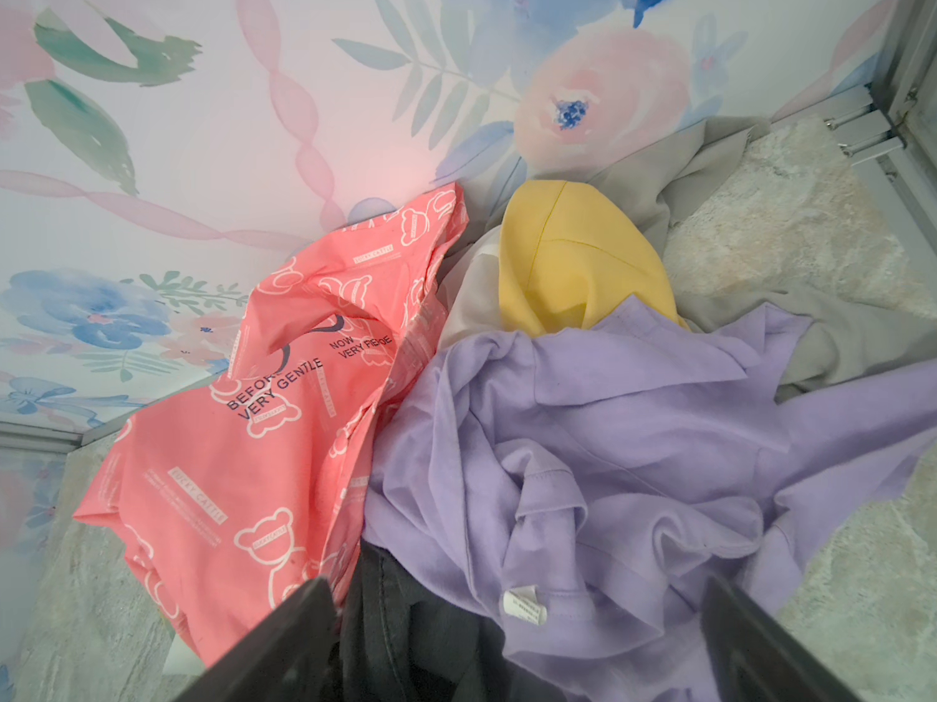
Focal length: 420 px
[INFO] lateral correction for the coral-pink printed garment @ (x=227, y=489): left
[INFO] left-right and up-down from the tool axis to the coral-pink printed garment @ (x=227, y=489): 172 millimetres to the left, then 89 millimetres down
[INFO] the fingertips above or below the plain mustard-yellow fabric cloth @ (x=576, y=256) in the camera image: below
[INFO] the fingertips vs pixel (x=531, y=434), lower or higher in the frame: lower
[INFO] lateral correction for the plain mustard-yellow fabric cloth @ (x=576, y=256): right
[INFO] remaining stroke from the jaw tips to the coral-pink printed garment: 132 millimetres
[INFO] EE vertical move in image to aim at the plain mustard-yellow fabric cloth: up
